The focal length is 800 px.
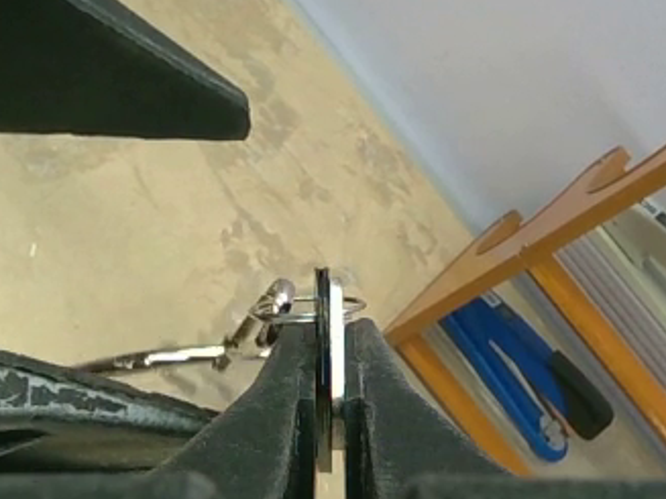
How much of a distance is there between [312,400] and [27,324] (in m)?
0.394

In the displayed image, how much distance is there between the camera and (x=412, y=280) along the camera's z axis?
63.2cm

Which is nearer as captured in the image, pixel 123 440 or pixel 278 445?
pixel 278 445

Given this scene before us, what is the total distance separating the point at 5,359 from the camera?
0.113 m

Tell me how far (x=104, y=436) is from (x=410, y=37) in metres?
0.604

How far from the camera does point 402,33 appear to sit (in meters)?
0.684

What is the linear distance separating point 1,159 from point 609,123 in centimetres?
43.7

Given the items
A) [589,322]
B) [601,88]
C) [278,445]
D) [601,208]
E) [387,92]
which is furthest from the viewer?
[387,92]

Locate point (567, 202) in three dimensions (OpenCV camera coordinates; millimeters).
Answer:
(148, -30, 506)

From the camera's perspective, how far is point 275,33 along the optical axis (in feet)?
2.205

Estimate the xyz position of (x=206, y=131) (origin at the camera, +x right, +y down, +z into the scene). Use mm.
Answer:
(-29, -27, 183)

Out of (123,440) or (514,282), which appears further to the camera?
(514,282)

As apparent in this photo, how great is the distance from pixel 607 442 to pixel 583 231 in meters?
0.303

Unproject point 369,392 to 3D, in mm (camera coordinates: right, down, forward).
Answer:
(5, 18, 104)

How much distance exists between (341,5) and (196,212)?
0.265 meters

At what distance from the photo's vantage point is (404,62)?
0.695 metres

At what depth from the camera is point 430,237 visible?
66.3 cm

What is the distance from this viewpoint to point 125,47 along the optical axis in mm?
161

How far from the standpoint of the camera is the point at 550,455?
0.603m

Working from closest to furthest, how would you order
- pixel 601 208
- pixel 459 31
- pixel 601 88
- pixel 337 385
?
pixel 337 385 < pixel 601 208 < pixel 601 88 < pixel 459 31

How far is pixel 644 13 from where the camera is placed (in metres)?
0.563

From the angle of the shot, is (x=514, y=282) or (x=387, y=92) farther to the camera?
(x=387, y=92)
